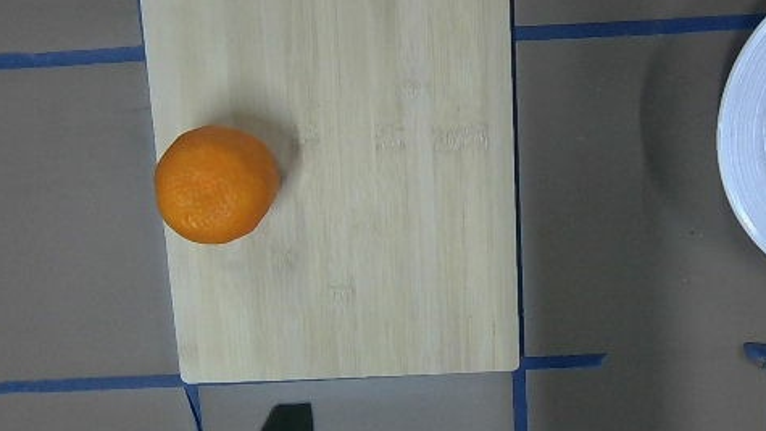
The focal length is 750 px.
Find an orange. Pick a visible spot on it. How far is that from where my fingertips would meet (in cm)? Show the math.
Where the fingertips would meet: at (534, 421), depth ≈ 16.0 cm
Orange: at (216, 178), depth ≈ 44.1 cm
Ahead = object depth - fingertip depth = 44.1 - 16.0 = 28.1 cm
Right of the fingertips ≈ -16.6 cm
Down from the fingertips ≈ -4.3 cm
Total distance = √(ahead² + right² + down²) = √(28.1² + (-16.6)² + (-4.3)²) = 32.9 cm
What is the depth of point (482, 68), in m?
0.503
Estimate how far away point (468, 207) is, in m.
0.518
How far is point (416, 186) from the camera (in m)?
0.515
